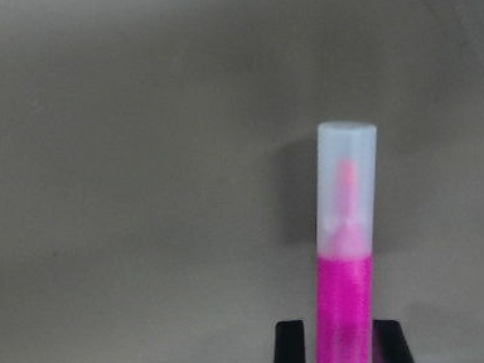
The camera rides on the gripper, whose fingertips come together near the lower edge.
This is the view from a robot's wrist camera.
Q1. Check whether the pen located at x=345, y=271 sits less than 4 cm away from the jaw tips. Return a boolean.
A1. true

